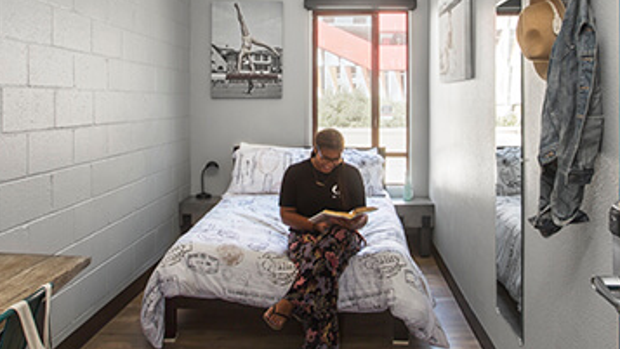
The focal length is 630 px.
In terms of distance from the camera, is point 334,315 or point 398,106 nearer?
point 334,315

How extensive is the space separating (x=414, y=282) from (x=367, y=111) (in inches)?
102

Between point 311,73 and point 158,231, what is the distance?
1.93m

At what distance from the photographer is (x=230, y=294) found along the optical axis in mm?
3179

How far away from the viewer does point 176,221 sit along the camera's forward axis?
4.89 meters

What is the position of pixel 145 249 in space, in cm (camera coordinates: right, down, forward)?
(-111, 50, 415)

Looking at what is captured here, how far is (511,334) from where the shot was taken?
2845 mm

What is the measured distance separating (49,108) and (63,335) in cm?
108

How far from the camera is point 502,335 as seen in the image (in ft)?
9.86

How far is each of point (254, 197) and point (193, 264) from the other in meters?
1.55

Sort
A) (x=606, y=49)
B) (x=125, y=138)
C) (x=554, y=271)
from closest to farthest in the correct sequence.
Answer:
(x=606, y=49) → (x=554, y=271) → (x=125, y=138)

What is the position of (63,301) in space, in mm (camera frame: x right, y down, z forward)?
(-1169, 600, 2908)

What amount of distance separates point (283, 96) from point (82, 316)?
109 inches

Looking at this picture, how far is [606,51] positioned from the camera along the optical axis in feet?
5.70

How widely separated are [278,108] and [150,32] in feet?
4.94

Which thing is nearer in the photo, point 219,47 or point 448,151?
point 448,151

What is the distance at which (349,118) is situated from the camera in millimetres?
5532

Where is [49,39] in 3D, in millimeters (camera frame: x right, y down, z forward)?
(-1155, -600, 2695)

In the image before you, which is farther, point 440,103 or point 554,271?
point 440,103

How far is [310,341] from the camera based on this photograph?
119 inches

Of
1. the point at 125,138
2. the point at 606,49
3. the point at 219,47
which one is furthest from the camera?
the point at 219,47

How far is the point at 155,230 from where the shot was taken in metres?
4.37

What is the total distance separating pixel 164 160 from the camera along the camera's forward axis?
4539 mm
